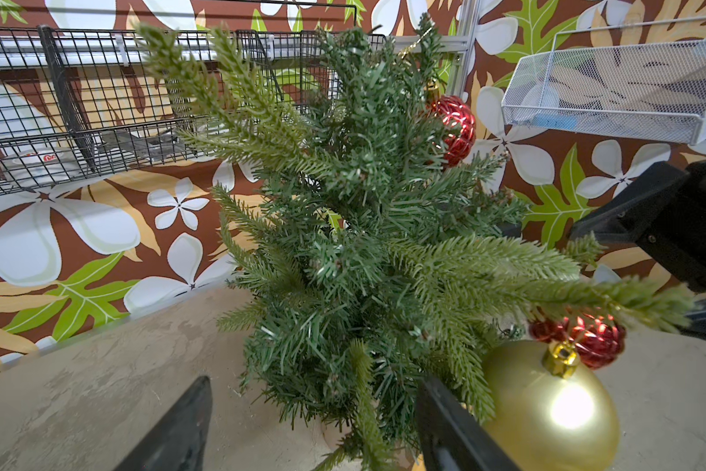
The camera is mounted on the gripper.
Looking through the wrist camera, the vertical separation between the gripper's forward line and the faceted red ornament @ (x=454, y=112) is 0.061 metres up.
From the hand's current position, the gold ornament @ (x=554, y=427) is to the right.
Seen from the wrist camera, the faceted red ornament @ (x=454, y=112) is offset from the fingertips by 0.096 metres to the right.
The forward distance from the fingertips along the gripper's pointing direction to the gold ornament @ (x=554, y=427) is 0.013 metres.
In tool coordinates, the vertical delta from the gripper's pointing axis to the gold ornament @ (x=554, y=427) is 0.039 metres down.
